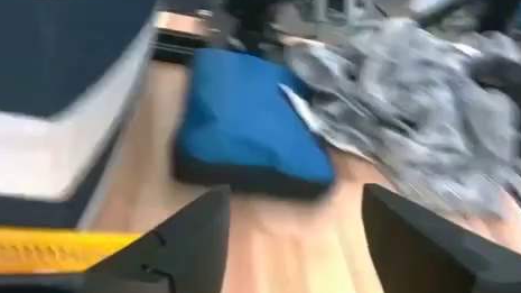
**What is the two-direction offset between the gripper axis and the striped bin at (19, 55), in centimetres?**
11.6 centimetres left; 3.6 centimetres up

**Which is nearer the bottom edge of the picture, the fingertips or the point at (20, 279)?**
the point at (20, 279)

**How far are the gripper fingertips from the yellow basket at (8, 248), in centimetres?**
about 22.6 centimetres

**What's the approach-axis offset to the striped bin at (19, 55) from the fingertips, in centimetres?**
about 5.8 centimetres

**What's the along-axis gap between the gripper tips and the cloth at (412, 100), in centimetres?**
about 35.8 centimetres

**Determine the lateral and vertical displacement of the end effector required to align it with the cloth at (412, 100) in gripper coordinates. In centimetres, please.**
17.4 centimetres right; 5.9 centimetres down

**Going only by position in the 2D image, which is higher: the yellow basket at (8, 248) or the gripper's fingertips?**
the gripper's fingertips

